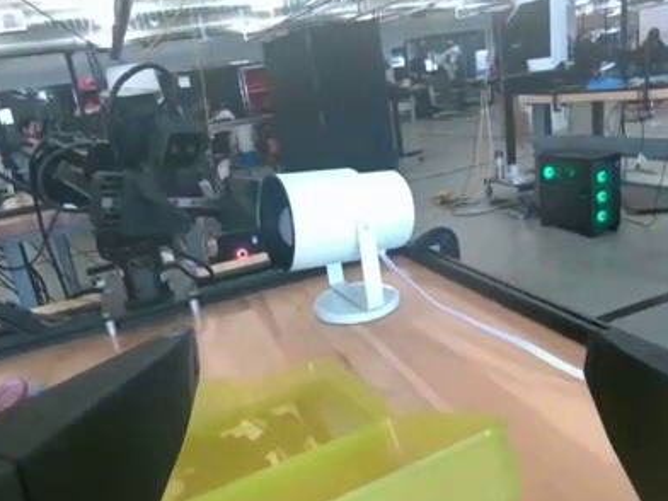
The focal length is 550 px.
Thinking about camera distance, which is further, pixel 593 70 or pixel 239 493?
pixel 593 70

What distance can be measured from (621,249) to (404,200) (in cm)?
266.6

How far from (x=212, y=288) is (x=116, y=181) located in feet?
0.813

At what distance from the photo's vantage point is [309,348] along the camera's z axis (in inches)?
22.03

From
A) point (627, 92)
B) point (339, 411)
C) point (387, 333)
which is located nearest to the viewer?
point (339, 411)

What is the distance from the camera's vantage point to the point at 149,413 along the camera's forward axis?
84 millimetres

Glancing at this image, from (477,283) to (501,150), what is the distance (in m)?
3.593

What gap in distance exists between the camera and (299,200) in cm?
57.4

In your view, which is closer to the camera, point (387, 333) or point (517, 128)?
point (387, 333)

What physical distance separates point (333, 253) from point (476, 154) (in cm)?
385.7

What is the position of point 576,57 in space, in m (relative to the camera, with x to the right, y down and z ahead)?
(1.494, -1.188, 3.357)

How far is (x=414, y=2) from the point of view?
13.222 ft

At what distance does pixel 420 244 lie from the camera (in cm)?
78.8

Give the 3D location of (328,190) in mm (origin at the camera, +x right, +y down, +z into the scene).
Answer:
(-6, -64, 589)

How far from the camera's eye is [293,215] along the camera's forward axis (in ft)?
1.877

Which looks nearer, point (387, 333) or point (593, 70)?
point (387, 333)

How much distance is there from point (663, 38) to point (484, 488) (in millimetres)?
3705

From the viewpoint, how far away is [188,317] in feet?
2.281

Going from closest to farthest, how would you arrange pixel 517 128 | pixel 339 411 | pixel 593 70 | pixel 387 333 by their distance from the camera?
pixel 339 411 < pixel 387 333 < pixel 593 70 < pixel 517 128

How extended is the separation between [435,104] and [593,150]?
1297mm

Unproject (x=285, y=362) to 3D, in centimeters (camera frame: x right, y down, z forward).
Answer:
(-4.8, 11.0, 53.7)

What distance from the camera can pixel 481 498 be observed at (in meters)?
0.256

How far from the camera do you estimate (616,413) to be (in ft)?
0.309
